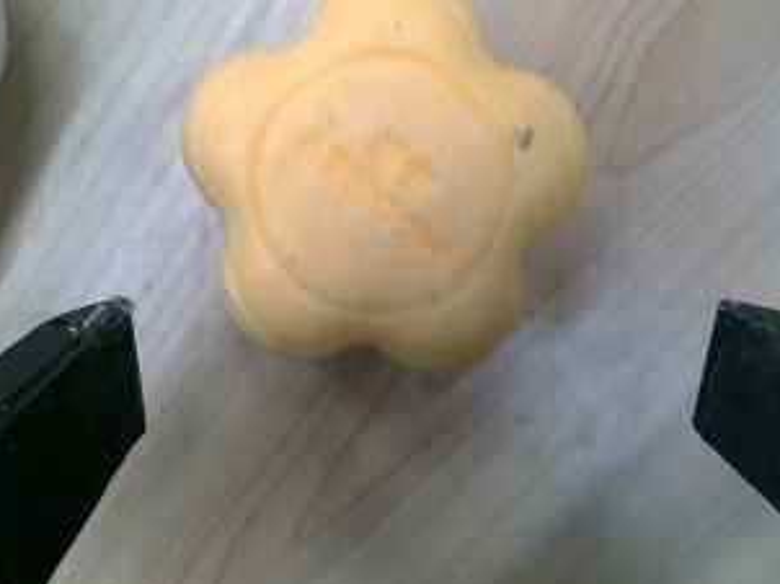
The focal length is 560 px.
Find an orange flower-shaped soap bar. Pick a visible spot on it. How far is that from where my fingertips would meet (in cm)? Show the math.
Where the fingertips would meet: at (409, 320), depth ≈ 11.2 cm
Orange flower-shaped soap bar: at (388, 153), depth ≈ 8.2 cm
Ahead = object depth - fingertip depth = 8.2 - 11.2 = -3.0 cm
Right of the fingertips ≈ -0.6 cm
Down from the fingertips ≈ -2.5 cm
Distance = sqrt(ahead^2 + right^2 + down^2) = sqrt((-3.0)^2 + (-0.6)^2 + (-2.5)^2) = 4.0 cm
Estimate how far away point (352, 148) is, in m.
0.082
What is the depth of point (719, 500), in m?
0.129
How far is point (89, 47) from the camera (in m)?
0.111
